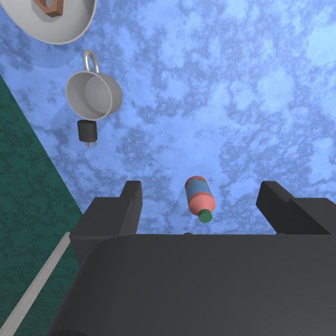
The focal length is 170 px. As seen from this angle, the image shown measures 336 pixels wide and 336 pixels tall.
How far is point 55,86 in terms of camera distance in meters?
0.38

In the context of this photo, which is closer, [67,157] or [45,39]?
[45,39]

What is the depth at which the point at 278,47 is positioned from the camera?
34.9cm

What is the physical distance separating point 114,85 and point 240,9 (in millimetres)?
285

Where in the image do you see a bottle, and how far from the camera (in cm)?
[199,198], 39.5 cm

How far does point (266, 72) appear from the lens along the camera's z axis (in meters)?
0.37

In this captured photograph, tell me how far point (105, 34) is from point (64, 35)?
77 millimetres

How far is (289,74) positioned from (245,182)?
28.2 centimetres

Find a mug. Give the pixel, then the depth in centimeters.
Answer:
(92, 91), 37.8 centimeters

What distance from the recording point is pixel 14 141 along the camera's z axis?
1.35 m

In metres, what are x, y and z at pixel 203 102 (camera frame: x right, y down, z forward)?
(0.085, -0.156, 0.394)

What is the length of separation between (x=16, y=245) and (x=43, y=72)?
235.6cm

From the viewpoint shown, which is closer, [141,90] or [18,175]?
[141,90]

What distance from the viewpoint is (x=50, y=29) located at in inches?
12.55

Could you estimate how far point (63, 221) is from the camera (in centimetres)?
173.4

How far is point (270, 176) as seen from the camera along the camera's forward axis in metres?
0.49

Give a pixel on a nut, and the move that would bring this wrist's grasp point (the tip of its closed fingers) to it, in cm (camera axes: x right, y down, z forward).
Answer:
[53, 10], offset (-23.1, -30.3, 17.1)

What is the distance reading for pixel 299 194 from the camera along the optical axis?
1.691 ft

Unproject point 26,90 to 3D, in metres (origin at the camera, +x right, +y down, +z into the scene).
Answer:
(-0.323, -0.177, 0.379)

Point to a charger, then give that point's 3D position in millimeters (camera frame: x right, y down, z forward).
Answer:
(87, 131), at (-186, -84, 386)

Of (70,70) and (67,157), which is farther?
(67,157)
